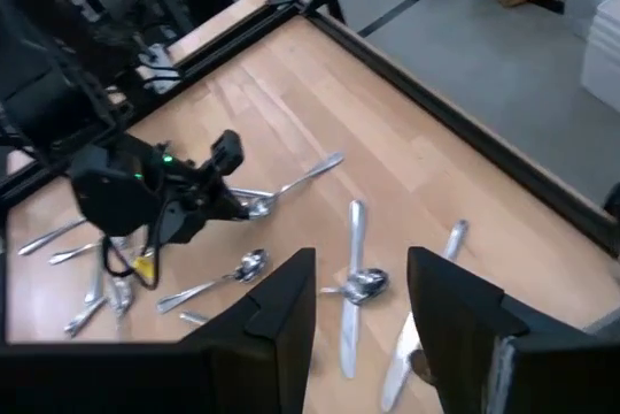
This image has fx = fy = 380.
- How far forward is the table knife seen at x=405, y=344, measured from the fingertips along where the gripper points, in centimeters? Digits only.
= 21.8
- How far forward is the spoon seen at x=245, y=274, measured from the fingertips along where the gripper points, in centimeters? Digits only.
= 32.4
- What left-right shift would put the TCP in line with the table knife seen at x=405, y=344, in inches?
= right: 2.8
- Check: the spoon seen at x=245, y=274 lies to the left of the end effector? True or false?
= True.
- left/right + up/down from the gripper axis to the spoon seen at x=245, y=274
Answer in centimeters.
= left: 11.7, down: 19.8
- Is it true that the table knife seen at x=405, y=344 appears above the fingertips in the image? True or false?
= False.
